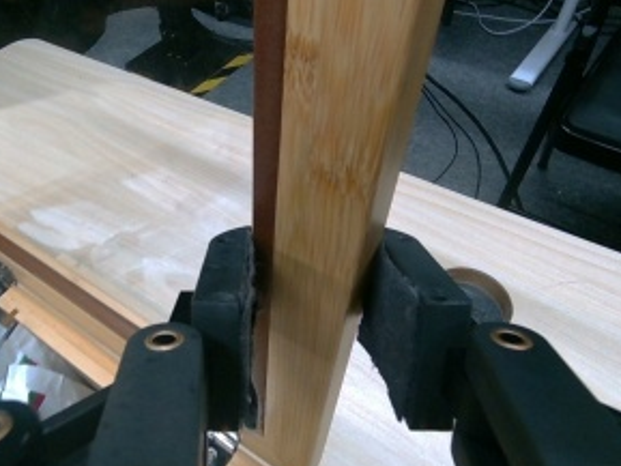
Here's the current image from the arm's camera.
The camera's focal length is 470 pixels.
Would you say the surface at 65,278 sits under 400 millimeters away from the camera? True or false? -> true
What is the Euclidean distance between the surface at 282,39 and the surface at 65,278 in mm? -> 180 millimeters
What's the depth to the surface at 486,44 in mm? -> 1684 millimeters
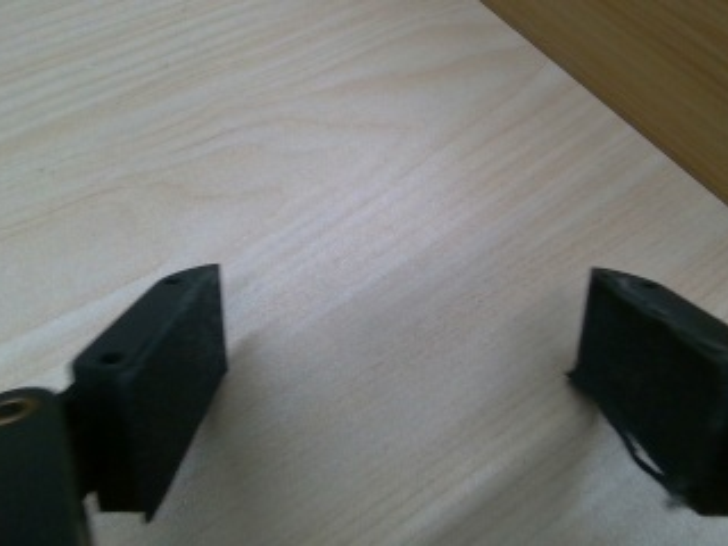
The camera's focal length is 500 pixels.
Would you say the surface at 503,274 sits under 200 millimeters away from the camera? True or false? -> true
What is the Euclidean distance between the surface at 708,524 and the surface at 626,144 in mm? -> 92 millimeters
What's the depth to the surface at 572,58 in mm? -> 140 millimeters
